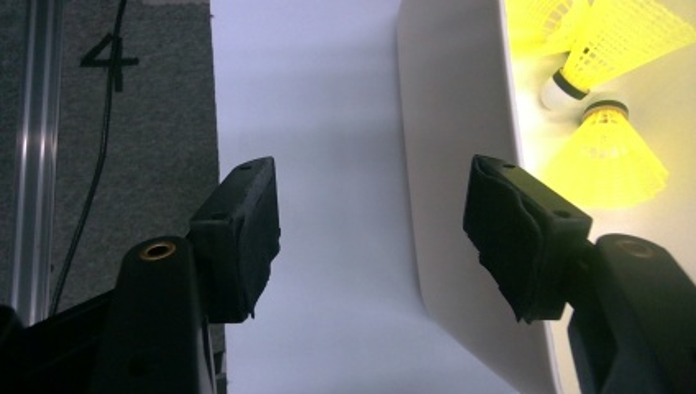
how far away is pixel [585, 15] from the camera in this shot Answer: That's 221 mm.
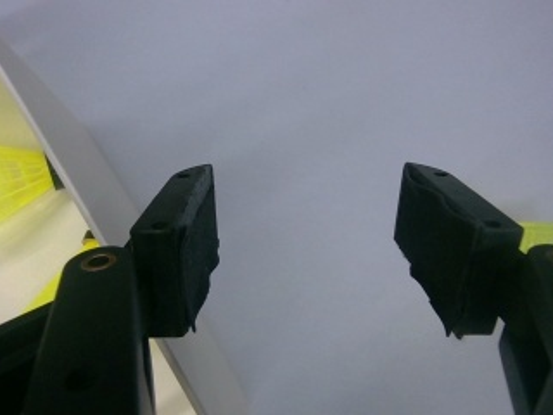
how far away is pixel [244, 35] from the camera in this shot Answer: That's 281 mm.
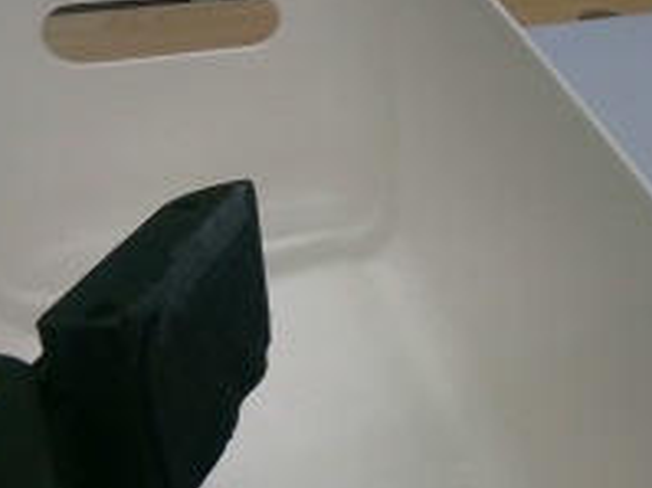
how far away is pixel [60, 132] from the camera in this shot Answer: That's 299 mm.
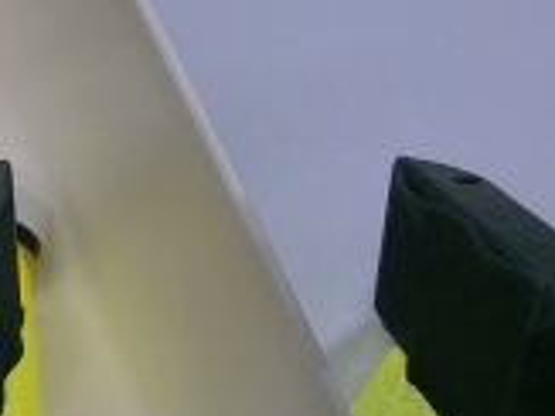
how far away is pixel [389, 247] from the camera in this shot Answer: That's 114 mm.
